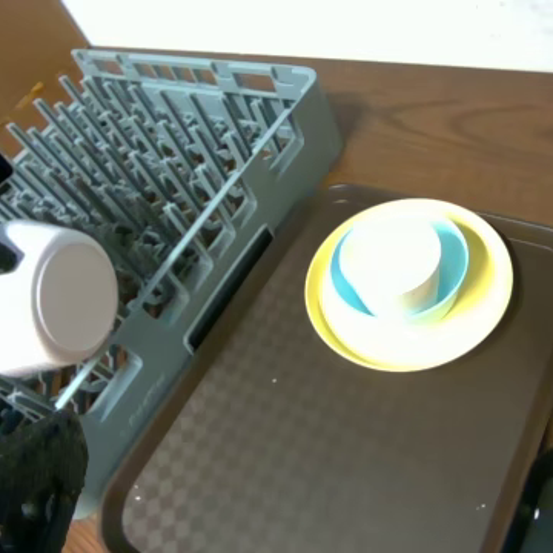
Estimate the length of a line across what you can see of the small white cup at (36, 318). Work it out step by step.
True size: about 10.1 cm
Opposite edges: (36, 223), (36, 370)
Size in pixels = 370 - 223 = 147 px
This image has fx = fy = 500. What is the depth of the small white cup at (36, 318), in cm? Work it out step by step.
Depth = focal length * true size / size in pixels = 500 * 10.1 / 147 = 34.4 cm
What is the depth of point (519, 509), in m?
0.336
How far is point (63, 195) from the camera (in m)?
0.649
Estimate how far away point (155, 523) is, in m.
0.397
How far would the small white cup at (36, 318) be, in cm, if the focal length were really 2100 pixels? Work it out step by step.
Depth = focal length * true size / size in pixels = 2100 * 10.1 / 147 = 144.3 cm
